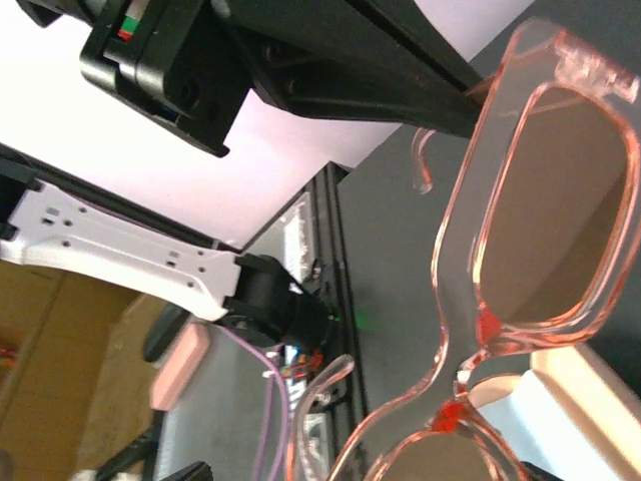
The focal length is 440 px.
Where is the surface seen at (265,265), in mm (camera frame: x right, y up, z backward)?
(-58, -27, -476)

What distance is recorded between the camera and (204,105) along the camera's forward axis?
13.0cm

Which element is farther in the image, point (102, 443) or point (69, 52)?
point (102, 443)

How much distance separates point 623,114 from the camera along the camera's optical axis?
8.6cm

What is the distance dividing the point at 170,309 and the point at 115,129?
34.8cm

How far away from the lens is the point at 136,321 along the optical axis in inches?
132.40

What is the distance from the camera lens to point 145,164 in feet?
2.501

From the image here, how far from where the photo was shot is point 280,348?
1.988ft

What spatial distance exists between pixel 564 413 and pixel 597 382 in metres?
0.046

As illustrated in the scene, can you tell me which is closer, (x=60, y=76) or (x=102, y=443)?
(x=60, y=76)

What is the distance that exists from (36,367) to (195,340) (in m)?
3.092

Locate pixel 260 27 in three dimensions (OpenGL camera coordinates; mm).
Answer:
(-14, 52, -106)

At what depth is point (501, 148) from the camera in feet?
0.263

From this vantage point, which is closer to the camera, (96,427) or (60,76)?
(60,76)

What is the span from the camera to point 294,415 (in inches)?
19.55

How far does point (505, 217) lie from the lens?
81mm

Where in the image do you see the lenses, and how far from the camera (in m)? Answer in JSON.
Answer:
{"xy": [546, 210], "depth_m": 0.083}

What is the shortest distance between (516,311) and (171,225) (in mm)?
838
